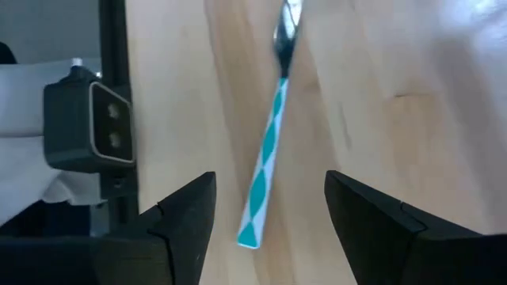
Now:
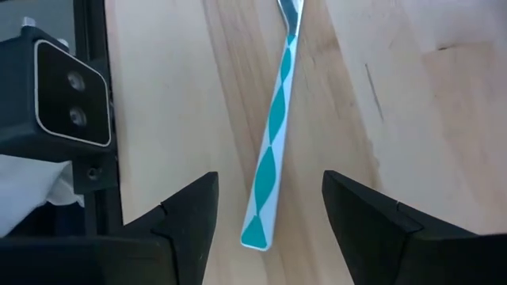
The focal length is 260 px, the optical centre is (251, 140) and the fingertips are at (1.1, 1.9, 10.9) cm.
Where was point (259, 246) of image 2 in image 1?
[252, 245]
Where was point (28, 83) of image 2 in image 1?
[86, 117]
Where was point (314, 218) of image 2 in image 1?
[294, 227]
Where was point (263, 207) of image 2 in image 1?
[255, 215]
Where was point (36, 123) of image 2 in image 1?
[91, 148]
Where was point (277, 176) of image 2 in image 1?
[267, 192]
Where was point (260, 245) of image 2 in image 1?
[252, 244]
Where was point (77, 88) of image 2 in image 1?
[113, 116]
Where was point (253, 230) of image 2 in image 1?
[248, 233]
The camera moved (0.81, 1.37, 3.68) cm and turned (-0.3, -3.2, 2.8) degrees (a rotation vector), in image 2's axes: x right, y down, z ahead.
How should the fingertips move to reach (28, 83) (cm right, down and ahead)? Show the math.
In image 1: (86, 117)
Lens distortion: small
Without the rotation = (86, 117) rotated by (0.3, 3.2, -2.8) degrees = (105, 124)
Disparity in x = 105 - 28 = 77 px
Pixels from centre = 105 - 251 = -146 px
Depth = (focal length * move right - pixels from centre * move ahead) / disparity = (260 * 0.81 - (-146) * 3.68) / 77 = (210.6 - (-537.28)) / 77 = 747.88 / 77 = 9.7 cm
Right of the camera ~ -8.5 cm
Down from the camera ~ -2.2 cm
Offset = (right, down, depth) - fingertips = (-8.5, -2.2, 9.7) - (1.1, 1.9, 10.9) = (-9.6, -4.1, -1.2) cm
Between the fingers? no
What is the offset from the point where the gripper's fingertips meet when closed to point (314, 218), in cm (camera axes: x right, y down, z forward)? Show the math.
In image 1: (294, 227)
Lens distortion: small
Without the rotation = (294, 227) rotated by (0.3, 3.2, -2.8) degrees = (313, 224)
Disparity in y = 224 - 218 = 6 px, too small to triangulate
Depth by eye ~ 13.3 cm
Right of the camera = (x - centre x) * depth / focal length = (314 - 251) * 13.3 / 260 = 3.2 cm
Down from the camera = (y - centre y) * depth / focal length = (218 - 140) * 13.3 / 260 = 4.0 cm
Offset = (right, down, depth) - fingertips = (3.2, 4.0, 13.3) - (1.1, 1.9, 10.9) = (2.1, 2.1, 2.4) cm
Between the fingers? no
